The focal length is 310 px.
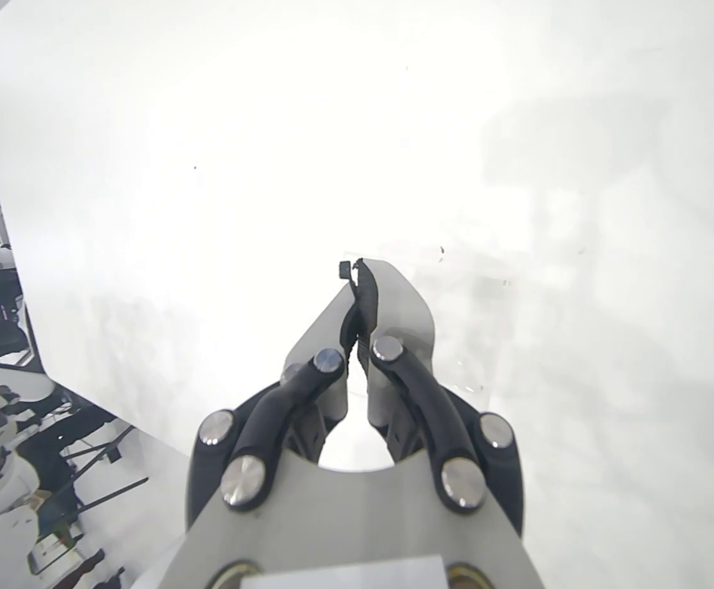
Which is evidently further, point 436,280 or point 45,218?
point 45,218

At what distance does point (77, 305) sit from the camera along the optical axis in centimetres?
45.3

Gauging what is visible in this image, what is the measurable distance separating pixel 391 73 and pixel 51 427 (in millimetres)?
2480

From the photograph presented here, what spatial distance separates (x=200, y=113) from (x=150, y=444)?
261.6cm

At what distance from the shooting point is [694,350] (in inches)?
5.42

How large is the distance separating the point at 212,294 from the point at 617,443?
1.104ft

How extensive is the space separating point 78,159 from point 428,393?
497 mm

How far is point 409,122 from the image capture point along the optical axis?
170 mm

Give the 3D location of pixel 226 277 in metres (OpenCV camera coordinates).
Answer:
(-0.126, -0.017, 0.281)

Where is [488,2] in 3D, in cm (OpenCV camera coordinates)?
(6.7, -14.8, 13.8)

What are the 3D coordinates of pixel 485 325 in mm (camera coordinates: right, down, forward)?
(83, 19, 180)

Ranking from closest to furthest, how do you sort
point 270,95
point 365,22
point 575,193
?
1. point 575,193
2. point 365,22
3. point 270,95

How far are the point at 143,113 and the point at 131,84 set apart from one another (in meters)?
0.030

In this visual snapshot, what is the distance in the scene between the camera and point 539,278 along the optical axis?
160mm

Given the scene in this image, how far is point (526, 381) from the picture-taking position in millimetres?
177

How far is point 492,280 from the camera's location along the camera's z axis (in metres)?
0.172

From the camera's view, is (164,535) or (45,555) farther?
(45,555)

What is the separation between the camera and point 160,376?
1.257 ft

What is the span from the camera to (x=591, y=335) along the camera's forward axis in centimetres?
15.6

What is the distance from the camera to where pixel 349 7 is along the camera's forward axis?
16.7 cm

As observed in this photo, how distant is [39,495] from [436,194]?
8.512 ft

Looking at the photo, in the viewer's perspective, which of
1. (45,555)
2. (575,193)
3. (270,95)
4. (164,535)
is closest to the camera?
(575,193)
